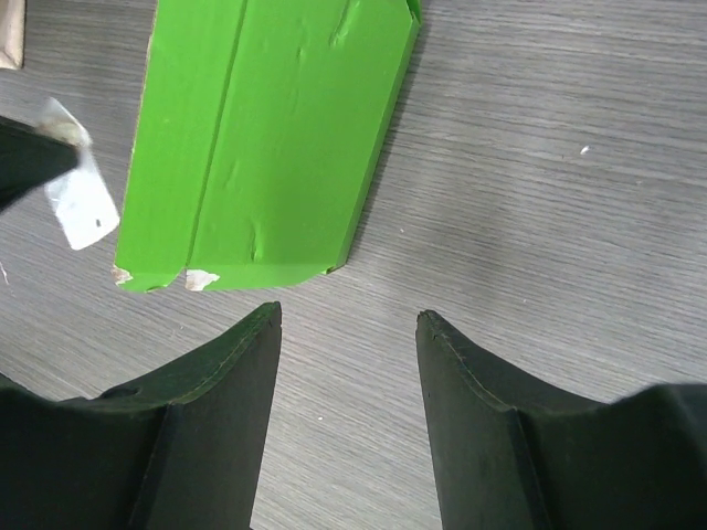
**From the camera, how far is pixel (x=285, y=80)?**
15 centimeters

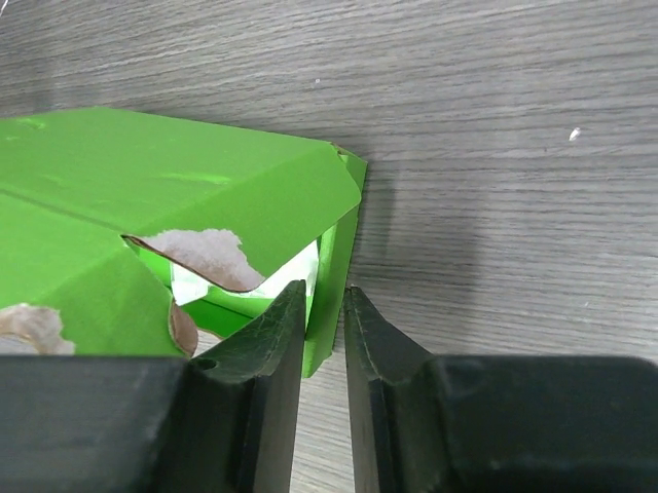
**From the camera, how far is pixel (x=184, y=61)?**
18 centimeters

